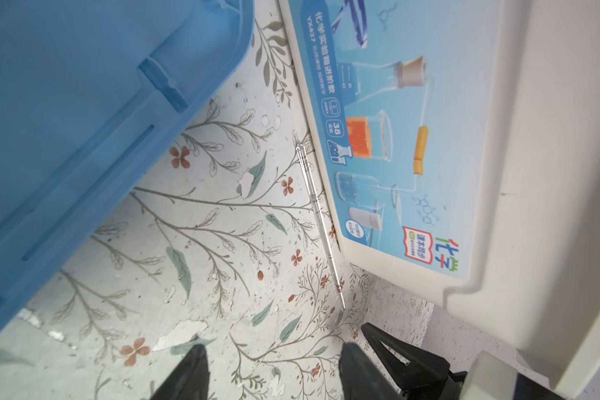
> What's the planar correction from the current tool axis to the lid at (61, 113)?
left by 81 mm and up by 79 mm
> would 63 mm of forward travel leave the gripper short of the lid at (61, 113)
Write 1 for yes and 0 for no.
0
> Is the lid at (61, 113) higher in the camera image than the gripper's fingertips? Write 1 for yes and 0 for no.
1
